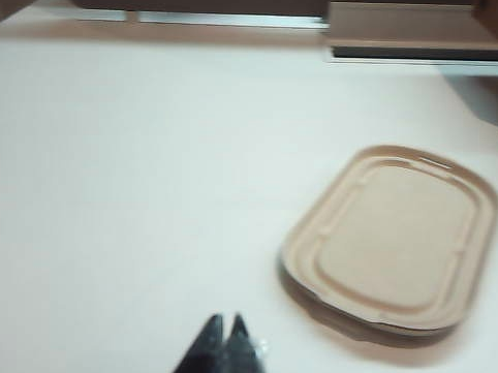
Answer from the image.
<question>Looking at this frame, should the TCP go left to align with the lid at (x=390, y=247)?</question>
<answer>no</answer>
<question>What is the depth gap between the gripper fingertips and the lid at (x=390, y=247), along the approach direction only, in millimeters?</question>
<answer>189</answer>
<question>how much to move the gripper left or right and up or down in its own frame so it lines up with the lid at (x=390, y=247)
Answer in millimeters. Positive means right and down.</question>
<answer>89, 143</answer>
